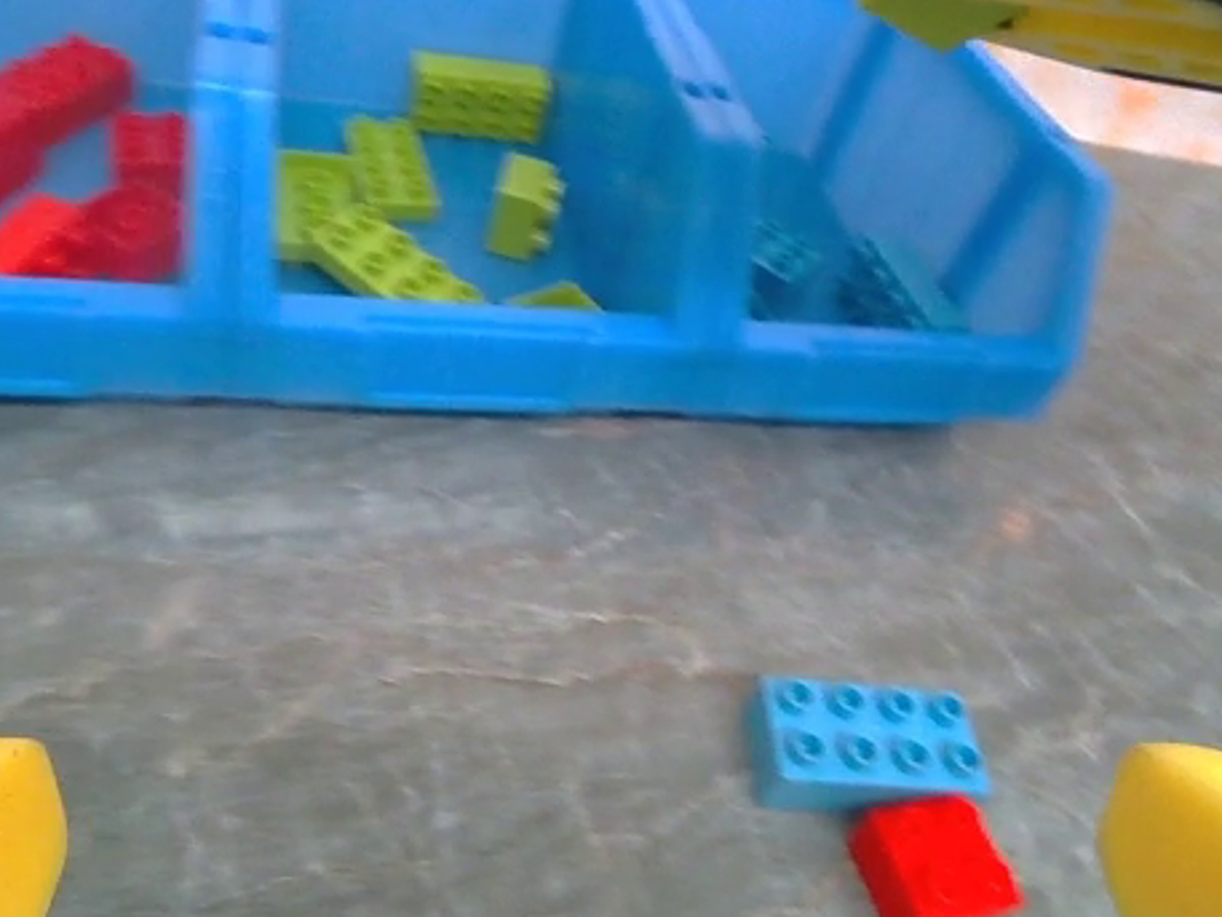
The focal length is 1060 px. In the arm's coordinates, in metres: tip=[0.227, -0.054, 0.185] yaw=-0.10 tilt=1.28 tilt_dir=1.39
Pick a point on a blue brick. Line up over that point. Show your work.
Blue brick: at (870, 739)
Spot straight below the gripper: below the picture
Gap right in the picture ≈ 0.123 m
Gap up in the picture ≈ 0.106 m
Picture right, in the arm's axes = (cos(yaw), sin(yaw)) = (cos(-0.10), sin(-0.10)) = (0.995, -0.100)
Picture up, in the arm's axes = (-sin(yaw), cos(yaw)) = (0.100, 0.995)
Move = gap right * picture right + gap up * picture up = 0.123 * (0.995, -0.100) + 0.106 * (0.100, 0.995) = (0.133, 0.093) m
New position = tip + move = (0.227, -0.054) + (0.133, 0.093) = (0.360, 0.039) m
Length of the move = sqrt(0.133^2 + 0.093^2) = 0.162 m
Already lined up (within 0.02 m)? 0.162 >= 0.02, so no
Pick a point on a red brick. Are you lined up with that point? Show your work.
Red brick: at (934, 870)
Spot straight below the gripper: below the picture
Gap right in the picture ≈ 0.136 m
Gap up in the picture ≈ 0.072 m
Picture right, in the arm's axes = (cos(yaw), sin(yaw)) = (cos(-0.10), sin(-0.10)) = (0.995, -0.100)
Picture up, in the arm's axes = (-sin(yaw), cos(yaw)) = (0.100, 0.995)
Move = gap right * picture right + gap up * picture up = 0.136 * (0.995, -0.100) + 0.072 * (0.100, 0.995) = (0.143, 0.058) m
New position = tip + move = (0.227, -0.054) + (0.143, 0.058) = (0.370, 0.004) m
Length of the move = sqrt(0.143^2 + 0.058^2) = 0.154 m
Lined up (within 0.02 m)? 0.154 >= 0.02, so no
